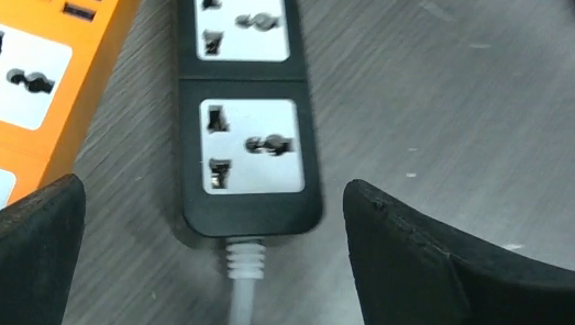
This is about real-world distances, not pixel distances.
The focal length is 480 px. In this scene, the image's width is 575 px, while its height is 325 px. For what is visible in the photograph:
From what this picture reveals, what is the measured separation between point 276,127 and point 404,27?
0.100 meters

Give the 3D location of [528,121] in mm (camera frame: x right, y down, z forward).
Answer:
(111, -20, 237)

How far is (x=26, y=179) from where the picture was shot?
5.79 inches

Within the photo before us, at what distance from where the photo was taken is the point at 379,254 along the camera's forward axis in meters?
0.120

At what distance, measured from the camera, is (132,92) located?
193 millimetres

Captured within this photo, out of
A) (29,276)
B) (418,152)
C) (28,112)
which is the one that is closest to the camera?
(29,276)

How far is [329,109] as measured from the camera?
214mm

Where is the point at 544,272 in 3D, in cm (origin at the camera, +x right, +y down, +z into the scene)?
(4.0, 1.7, 8.2)

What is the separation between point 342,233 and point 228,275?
5.0 centimetres

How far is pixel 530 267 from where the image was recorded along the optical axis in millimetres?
85

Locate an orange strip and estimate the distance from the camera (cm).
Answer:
[13,83], 15.3 cm

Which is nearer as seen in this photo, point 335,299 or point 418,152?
point 335,299

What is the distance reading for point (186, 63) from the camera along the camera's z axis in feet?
0.553

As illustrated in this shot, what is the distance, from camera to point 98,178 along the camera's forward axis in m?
0.182

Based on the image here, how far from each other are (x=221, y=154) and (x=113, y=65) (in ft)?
0.227

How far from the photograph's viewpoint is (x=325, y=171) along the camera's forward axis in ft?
0.677

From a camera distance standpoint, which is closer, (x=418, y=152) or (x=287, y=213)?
(x=287, y=213)

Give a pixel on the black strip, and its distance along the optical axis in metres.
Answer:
(245, 83), 0.172 metres

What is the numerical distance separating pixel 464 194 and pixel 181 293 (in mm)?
128
